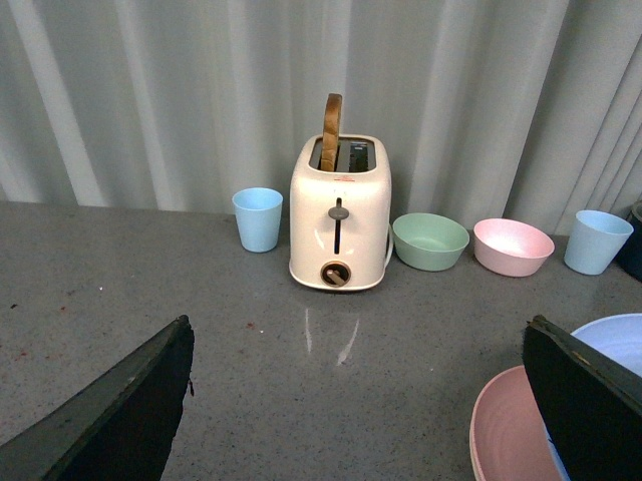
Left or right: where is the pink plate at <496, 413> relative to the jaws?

right

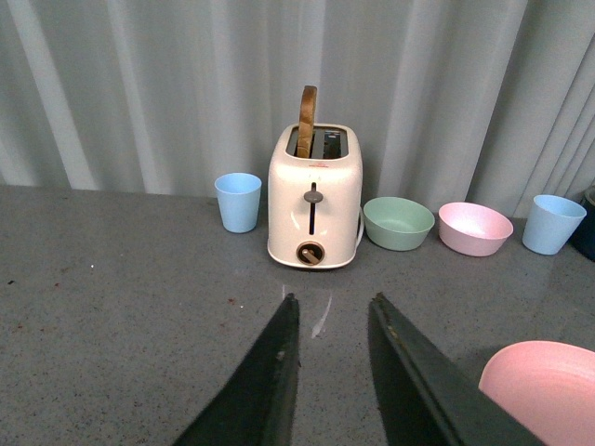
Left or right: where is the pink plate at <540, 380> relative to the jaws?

right

